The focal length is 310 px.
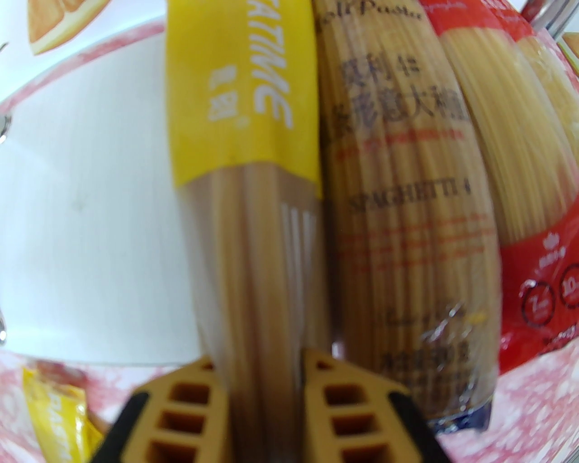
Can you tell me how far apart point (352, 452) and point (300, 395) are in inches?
0.81

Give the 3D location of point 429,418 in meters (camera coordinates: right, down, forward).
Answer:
(0.057, 0.071, 0.077)

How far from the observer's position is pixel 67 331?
128mm

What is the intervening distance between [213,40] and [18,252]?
0.17 metres

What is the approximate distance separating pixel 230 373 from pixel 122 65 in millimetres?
187

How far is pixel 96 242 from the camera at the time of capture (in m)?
0.14

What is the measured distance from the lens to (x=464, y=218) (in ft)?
0.28

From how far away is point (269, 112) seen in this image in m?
0.08

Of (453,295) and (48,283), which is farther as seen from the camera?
(48,283)

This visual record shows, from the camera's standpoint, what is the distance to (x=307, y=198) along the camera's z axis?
0.09 m

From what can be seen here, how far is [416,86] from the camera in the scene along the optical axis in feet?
0.32

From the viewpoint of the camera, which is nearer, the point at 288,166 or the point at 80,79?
the point at 288,166

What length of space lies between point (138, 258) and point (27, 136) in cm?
14.2

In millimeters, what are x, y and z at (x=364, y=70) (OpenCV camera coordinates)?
(37, -59, 104)

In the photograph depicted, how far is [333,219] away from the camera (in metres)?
0.10

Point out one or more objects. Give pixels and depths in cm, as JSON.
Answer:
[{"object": "red pack", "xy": [519, 180], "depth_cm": 9.3}, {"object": "yellow spaghetti pack", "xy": [244, 203], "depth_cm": 7.1}, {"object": "dark-blue-ended pack", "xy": [402, 203], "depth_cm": 9.2}]

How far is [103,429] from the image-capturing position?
0.560 feet

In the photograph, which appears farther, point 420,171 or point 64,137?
point 64,137
